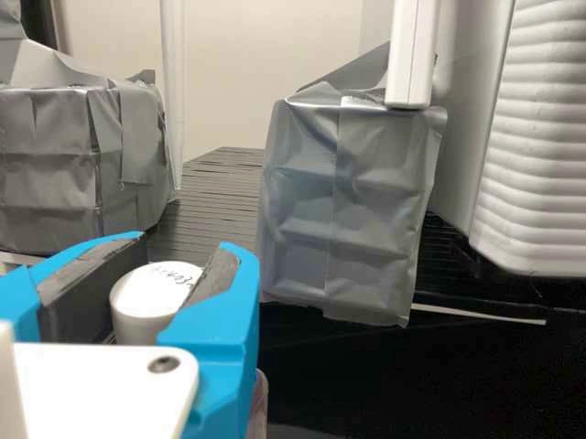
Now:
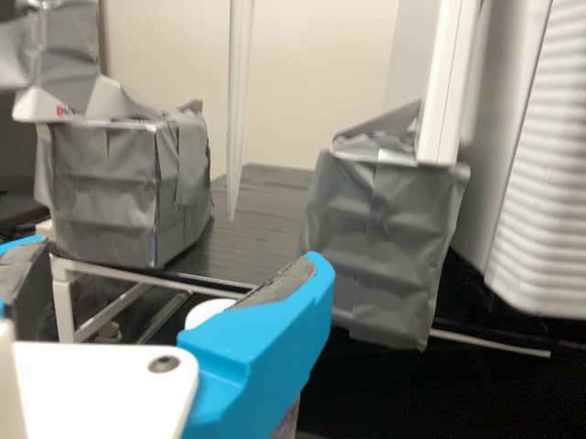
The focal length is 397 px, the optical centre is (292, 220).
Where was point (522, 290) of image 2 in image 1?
[512, 249]
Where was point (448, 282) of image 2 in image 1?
[431, 251]
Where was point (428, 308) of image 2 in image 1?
[408, 278]
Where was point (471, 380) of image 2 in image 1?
[460, 356]
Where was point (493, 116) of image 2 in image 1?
[472, 55]
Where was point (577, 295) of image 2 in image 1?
[576, 250]
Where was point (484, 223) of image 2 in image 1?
[467, 178]
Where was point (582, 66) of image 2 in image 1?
out of view
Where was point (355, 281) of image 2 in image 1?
[325, 253]
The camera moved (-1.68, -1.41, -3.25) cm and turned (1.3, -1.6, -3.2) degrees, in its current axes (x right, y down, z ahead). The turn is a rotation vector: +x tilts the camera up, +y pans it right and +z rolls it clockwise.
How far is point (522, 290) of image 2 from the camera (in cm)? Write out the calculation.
Same point in image 1: (512, 249)
Lens distortion: small
Without the rotation = (512, 249) rotated by (-1.3, 1.6, 3.2) degrees = (525, 271)
Disparity in y = 271 − 290 = -19 px
Pixels from centre = 271 − 220 = 51 px
Depth = (focal length × move down − pixels from centre × move ahead) ÷ disparity = (397 × (-1.41) − 51 × (-3.25)) ÷ (-19) = (-559.77 − (-165.75)) ÷ (-19) = -394.02 ÷ (-19) = 20.7 cm
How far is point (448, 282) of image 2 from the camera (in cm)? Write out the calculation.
Same point in image 1: (431, 251)
Lens distortion: small
Without the rotation = (431, 251) rotated by (-1.3, 1.6, 3.2) degrees = (442, 269)
Disparity in y = 269 − 282 = -13 px
Pixels from centre = 269 − 220 = 49 px
Depth = (focal length × move down − pixels from centre × move ahead) ÷ disparity = (397 × (-1.41) − 49 × (-3.25)) ÷ (-13) = (-559.77 − (-159.25)) ÷ (-13) = -400.52 ÷ (-13) = 30.8 cm
